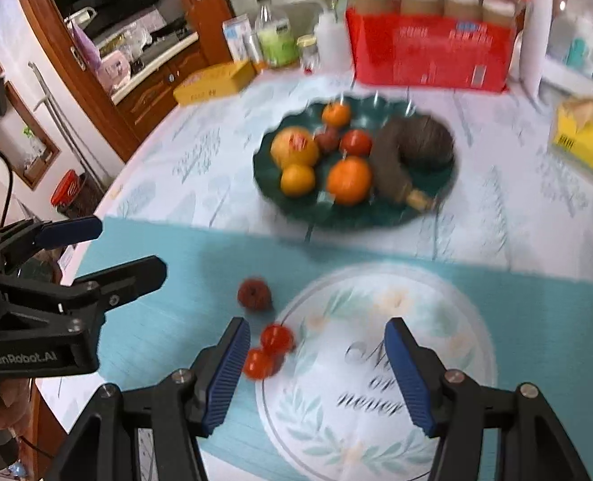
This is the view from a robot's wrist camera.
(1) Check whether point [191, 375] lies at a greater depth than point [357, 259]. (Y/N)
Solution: N.
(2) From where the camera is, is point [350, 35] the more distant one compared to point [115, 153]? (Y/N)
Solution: N.
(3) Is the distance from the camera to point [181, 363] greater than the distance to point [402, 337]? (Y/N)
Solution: Y.
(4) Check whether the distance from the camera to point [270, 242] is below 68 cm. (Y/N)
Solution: Y.
